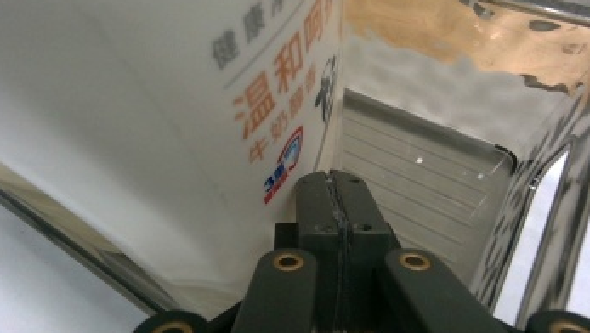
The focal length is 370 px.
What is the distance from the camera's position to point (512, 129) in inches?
6.96

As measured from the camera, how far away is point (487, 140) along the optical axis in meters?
0.190

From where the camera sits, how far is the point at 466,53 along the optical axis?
0.533ft

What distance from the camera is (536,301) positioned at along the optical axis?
0.291 ft

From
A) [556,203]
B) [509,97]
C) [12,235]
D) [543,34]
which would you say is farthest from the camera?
[12,235]

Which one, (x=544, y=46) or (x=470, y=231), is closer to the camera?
(x=544, y=46)

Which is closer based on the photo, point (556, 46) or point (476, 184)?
point (556, 46)

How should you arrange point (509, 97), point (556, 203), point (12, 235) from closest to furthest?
1. point (556, 203)
2. point (509, 97)
3. point (12, 235)

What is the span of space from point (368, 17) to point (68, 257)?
0.604ft

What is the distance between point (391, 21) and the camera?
0.169 meters

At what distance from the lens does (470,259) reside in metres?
0.162

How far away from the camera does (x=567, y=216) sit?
97 mm

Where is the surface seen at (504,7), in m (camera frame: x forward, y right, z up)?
(0.143, 0.080, 0.061)

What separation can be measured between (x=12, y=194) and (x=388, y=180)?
152mm

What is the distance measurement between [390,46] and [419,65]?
17 mm

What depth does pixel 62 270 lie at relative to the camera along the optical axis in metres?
0.175

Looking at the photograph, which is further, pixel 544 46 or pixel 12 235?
pixel 12 235

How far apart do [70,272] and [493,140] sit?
0.218 metres

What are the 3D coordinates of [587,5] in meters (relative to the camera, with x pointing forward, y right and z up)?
(1.183, 0.927, 0.509)

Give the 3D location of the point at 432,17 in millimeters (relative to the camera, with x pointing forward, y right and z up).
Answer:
(159, 59, 63)

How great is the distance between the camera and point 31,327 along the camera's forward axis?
162 mm

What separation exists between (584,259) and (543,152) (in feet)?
0.173

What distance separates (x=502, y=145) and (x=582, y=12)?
4.433 feet
